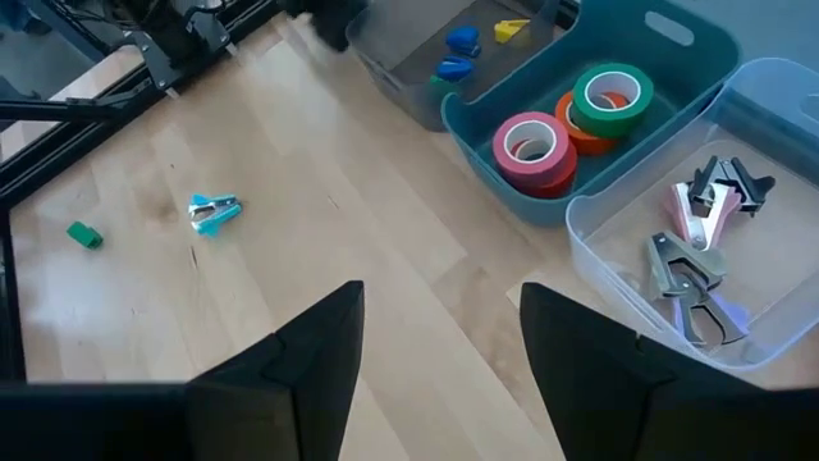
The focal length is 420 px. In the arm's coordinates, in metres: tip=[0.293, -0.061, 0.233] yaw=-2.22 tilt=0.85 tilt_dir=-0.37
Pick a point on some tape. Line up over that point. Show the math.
Tape: at (621, 78)
Going straight down, the gripper lands at: (515, 385)
Error right in the image: about 0.118 m
Error up in the image: about 0.240 m
Image right, in the arm's axes = (cos(yaw), sin(yaw)) = (cos(-2.22), sin(-2.22)) = (-0.605, -0.797)
Image up, in the arm's axes = (-sin(yaw), cos(yaw)) = (0.797, -0.605)
Move = error right * image right + error up * image up = 0.118 * (-0.605, -0.797) + 0.240 * (0.797, -0.605) = (0.120, -0.239) m
Target = tip + move = (0.293, -0.061) + (0.120, -0.239) = (0.413, -0.300) m
Length of the move = sqrt(0.120^2 + (-0.239)^2) = 0.267 m
Lined up already (within 0.02 m)? 0.267 >= 0.02, so no
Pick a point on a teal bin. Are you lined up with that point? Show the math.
Teal bin: at (644, 33)
Going straight down, the gripper lands at: (515, 385)
Error right in the image: about 0.144 m
Error up in the image: about 0.283 m
Image right, in the arm's axes = (cos(yaw), sin(yaw)) = (cos(-2.22), sin(-2.22)) = (-0.605, -0.797)
Image up, in the arm's axes = (-sin(yaw), cos(yaw)) = (0.797, -0.605)
Move = error right * image right + error up * image up = 0.144 * (-0.605, -0.797) + 0.283 * (0.797, -0.605) = (0.138, -0.286) m
Target = tip + move = (0.293, -0.061) + (0.138, -0.286) = (0.431, -0.347) m
Length of the move = sqrt(0.138^2 + (-0.286)^2) = 0.318 m
Lined up (within 0.02 m)? 0.318 >= 0.02, so no
